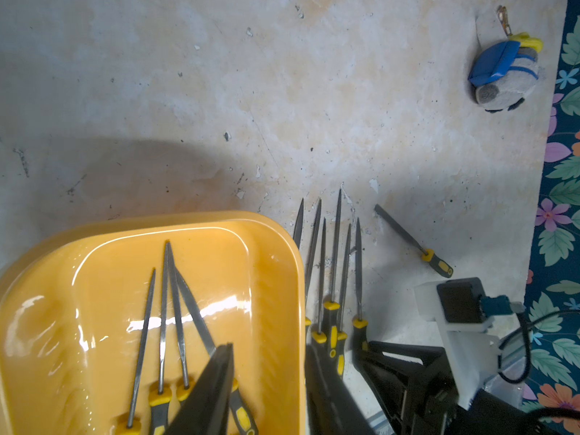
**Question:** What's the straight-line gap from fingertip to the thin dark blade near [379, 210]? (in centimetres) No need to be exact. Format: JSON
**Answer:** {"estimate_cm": 24}

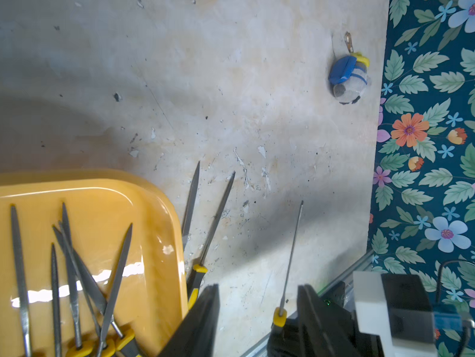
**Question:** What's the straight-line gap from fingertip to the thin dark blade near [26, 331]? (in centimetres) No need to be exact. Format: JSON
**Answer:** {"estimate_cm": 20}

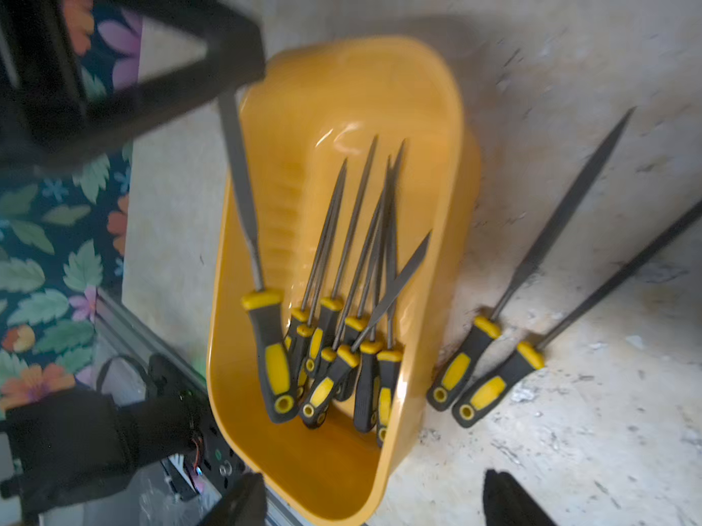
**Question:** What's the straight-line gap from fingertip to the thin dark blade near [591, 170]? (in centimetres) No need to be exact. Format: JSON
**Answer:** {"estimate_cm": 17}

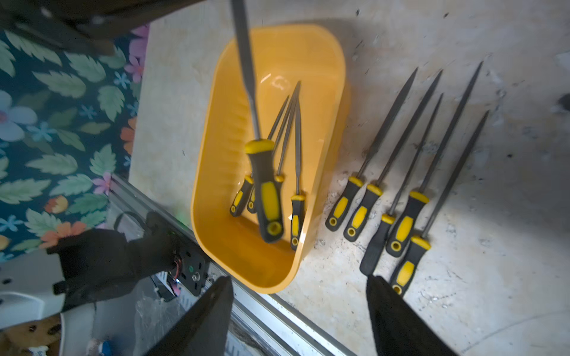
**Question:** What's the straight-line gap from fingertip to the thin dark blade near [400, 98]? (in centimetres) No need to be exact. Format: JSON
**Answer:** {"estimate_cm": 19}

